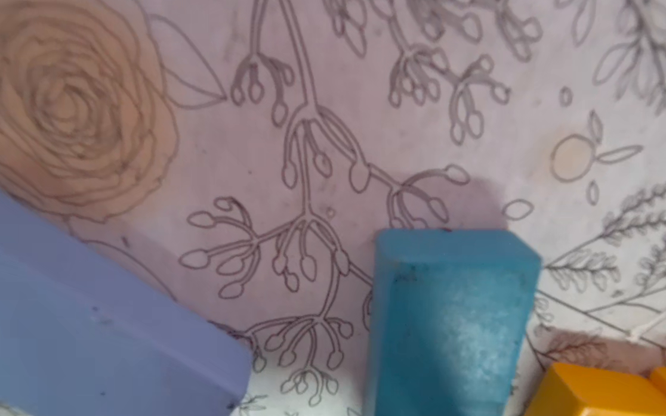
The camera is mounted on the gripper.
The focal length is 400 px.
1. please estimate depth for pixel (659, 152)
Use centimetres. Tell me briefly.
The distance from the camera to pixel (659, 152) is 7.9 cm.
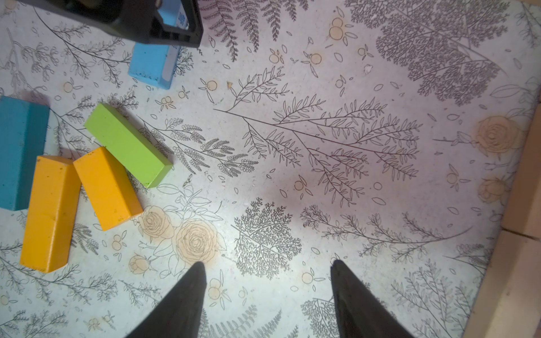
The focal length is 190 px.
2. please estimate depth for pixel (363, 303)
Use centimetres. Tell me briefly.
The distance from the camera to pixel (363, 303) is 6.9 cm.
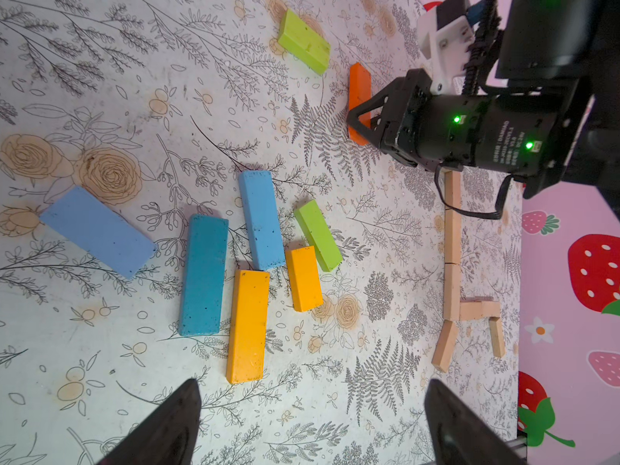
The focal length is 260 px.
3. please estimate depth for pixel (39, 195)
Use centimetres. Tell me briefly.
The distance from the camera to pixel (39, 195) is 17.0 cm.
